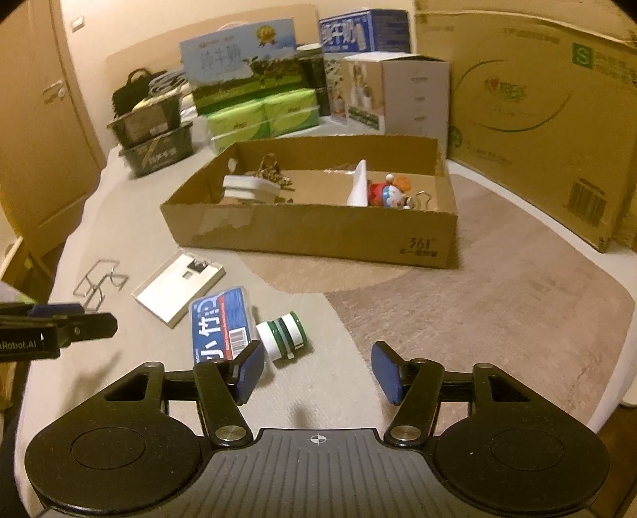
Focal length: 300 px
Who is nearer to the camera, the spot at pixel [386, 54] or the spot at pixel [140, 50]?
The spot at pixel [386, 54]
Depth reading at the spot at pixel [429, 159]?
40.0 centimeters
between the spot at pixel [136, 230] and the spot at pixel [412, 278] which is further from camera
The spot at pixel [136, 230]
Check: the spot at pixel [129, 54] nearer than 200 centimeters to camera? Reply YES or NO.
YES
